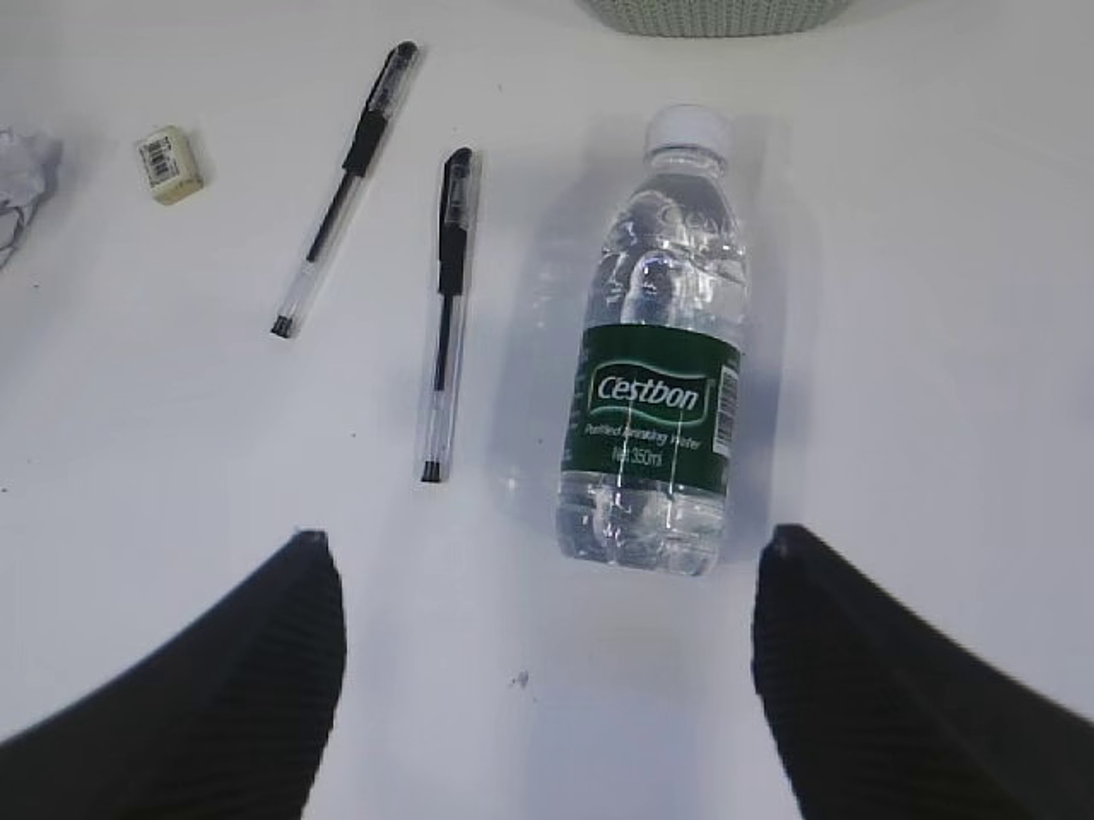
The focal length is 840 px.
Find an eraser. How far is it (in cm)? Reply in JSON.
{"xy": [171, 168], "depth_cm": 39.8}
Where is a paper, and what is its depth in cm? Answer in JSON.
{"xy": [23, 178], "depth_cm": 42.9}
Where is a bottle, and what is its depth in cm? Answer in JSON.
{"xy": [660, 369], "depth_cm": 28.6}
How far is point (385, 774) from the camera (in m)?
0.33
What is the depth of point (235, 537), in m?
0.36
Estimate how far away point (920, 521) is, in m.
0.31
